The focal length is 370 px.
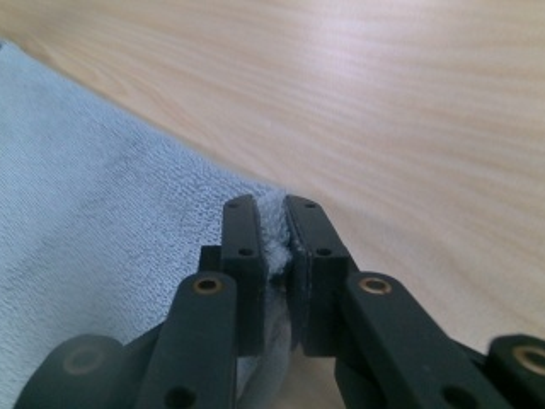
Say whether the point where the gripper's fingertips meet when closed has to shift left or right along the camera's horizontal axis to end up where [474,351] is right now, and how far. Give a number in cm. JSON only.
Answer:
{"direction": "right", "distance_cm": 3.7}

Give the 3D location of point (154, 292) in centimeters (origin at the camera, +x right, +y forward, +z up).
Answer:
(-4.2, 12.6, -3.1)

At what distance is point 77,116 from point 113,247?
0.342 ft

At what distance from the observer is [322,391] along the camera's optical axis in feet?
0.315

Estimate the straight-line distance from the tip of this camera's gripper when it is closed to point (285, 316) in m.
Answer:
0.027

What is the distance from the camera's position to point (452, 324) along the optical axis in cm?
11.9

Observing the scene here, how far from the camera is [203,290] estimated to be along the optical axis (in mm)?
69

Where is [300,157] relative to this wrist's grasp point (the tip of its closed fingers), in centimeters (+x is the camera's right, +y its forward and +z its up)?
(1.5, 5.6, 3.0)

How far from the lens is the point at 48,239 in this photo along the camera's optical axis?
161mm

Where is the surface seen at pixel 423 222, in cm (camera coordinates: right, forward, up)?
(5.4, 13.9, -0.6)

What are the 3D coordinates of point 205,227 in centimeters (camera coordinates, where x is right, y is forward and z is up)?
(-2.6, 14.1, -0.9)

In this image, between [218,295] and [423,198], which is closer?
[218,295]

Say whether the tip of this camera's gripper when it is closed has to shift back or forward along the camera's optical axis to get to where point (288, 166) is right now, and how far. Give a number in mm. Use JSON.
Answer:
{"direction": "forward", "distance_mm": 55}

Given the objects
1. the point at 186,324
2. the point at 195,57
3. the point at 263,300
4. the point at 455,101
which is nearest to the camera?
the point at 186,324

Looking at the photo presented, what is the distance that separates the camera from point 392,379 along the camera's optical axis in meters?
0.053

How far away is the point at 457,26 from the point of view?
0.194 metres

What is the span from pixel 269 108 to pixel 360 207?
76mm

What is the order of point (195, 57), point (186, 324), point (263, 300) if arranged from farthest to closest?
point (195, 57) → point (263, 300) → point (186, 324)

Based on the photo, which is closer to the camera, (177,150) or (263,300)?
(263,300)

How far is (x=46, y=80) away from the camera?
0.244 m

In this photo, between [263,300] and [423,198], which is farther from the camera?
[423,198]

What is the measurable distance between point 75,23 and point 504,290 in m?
0.366

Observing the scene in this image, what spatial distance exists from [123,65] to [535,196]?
0.808ft

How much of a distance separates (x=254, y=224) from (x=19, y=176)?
0.172m

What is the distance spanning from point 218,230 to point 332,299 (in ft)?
0.216

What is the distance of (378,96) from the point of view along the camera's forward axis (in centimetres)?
17.9

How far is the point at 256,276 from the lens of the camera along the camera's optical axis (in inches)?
3.07
